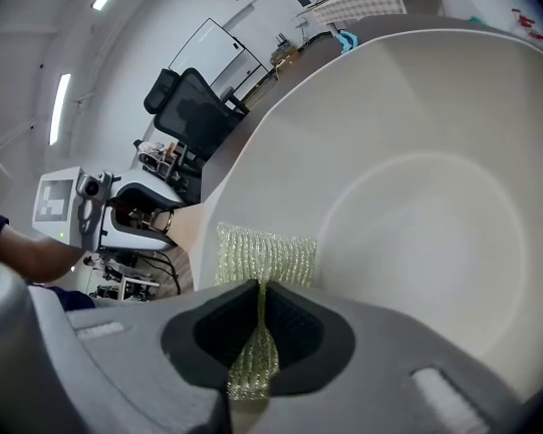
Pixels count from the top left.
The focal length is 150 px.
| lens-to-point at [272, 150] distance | 5.1 in |
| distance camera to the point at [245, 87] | 103.1 in |
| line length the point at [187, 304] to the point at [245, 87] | 151.4 in |
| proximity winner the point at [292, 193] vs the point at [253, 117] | The point at [292, 193] |
